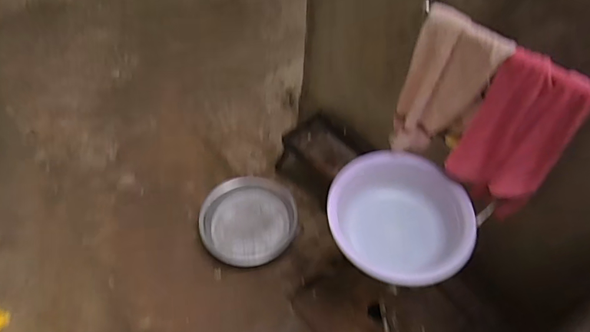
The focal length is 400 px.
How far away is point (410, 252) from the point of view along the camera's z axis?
105.4 cm

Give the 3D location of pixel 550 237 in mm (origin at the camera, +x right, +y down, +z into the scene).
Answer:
(687, 193, 1085)

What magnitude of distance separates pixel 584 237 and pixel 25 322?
5.926 ft

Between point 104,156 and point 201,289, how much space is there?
0.87 metres

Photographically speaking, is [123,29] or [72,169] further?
[123,29]

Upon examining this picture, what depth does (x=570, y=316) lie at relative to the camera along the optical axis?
1.05 meters

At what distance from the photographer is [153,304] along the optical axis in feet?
4.97

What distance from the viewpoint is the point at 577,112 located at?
2.336ft

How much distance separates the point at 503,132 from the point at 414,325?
2.957 ft

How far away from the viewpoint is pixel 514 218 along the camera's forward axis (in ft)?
3.84

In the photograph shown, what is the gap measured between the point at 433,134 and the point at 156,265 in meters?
1.20

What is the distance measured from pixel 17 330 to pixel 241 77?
155.2 centimetres

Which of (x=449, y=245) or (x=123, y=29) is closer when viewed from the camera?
(x=449, y=245)

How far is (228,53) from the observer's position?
8.042 ft

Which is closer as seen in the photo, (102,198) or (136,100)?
(102,198)

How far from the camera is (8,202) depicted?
1818 millimetres

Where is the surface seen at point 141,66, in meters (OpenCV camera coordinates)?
(-0.907, -0.590, 2.402)

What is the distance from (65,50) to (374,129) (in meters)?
2.06

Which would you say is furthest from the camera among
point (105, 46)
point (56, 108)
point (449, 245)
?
point (105, 46)

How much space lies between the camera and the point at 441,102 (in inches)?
36.55

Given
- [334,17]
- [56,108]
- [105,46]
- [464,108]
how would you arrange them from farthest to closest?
[105,46], [56,108], [334,17], [464,108]

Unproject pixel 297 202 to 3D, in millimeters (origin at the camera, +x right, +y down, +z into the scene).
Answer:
(12, 161, 1769)

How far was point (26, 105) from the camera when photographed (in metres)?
2.19
